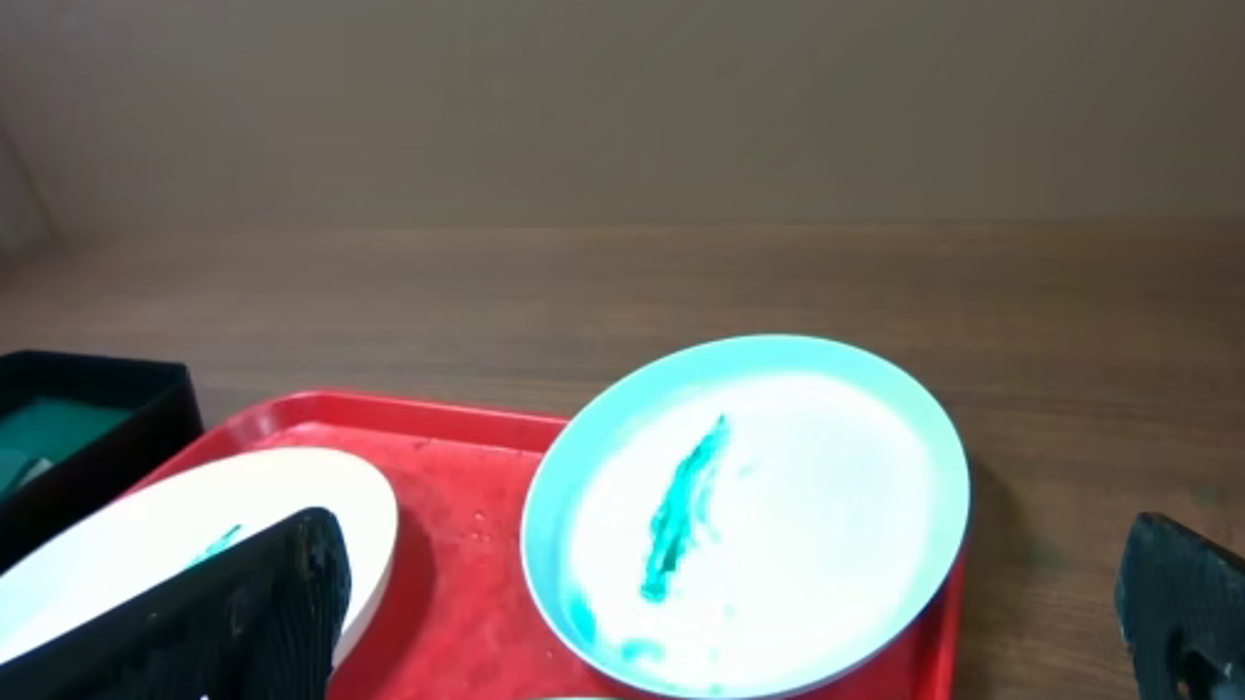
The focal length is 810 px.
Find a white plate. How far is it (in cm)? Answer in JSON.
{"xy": [771, 439], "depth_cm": 37.2}
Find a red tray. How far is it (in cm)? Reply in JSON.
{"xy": [461, 644], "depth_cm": 31.1}
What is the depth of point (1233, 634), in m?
0.074
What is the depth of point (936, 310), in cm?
50.4
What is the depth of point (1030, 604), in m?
0.300
